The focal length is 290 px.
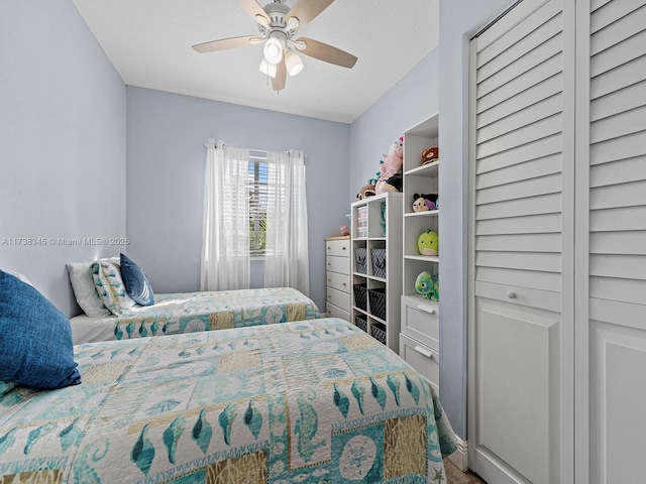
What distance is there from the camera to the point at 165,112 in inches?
125

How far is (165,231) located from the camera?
3.20m

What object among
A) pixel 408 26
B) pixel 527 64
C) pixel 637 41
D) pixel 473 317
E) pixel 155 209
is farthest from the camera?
pixel 155 209

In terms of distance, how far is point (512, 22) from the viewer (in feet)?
4.10

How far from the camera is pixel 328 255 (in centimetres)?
376

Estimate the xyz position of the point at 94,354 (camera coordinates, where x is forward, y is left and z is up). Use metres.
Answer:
(1.29, 1.03, -0.51)

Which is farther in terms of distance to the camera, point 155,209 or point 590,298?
point 155,209

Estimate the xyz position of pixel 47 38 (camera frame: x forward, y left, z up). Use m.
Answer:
(1.69, 1.61, 1.19)

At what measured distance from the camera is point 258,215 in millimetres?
3602

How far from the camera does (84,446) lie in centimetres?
73

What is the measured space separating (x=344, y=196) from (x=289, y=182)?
2.64 feet

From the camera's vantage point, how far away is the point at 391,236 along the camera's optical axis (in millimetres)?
2428

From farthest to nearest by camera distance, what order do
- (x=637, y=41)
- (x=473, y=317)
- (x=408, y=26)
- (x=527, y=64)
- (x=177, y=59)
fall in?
(x=177, y=59) > (x=408, y=26) > (x=473, y=317) > (x=527, y=64) > (x=637, y=41)

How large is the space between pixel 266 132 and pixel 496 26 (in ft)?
8.93

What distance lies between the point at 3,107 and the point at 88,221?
3.35 ft

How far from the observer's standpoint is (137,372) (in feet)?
3.65

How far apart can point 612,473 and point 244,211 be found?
131 inches

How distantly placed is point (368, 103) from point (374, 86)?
1.22ft

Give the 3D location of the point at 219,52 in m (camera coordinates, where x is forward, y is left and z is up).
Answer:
(2.51, 0.90, 1.65)

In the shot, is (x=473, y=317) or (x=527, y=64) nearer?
(x=527, y=64)

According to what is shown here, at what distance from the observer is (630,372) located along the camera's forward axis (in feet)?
2.93

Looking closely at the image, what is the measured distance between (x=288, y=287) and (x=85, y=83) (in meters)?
2.50

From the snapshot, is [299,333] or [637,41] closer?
[637,41]
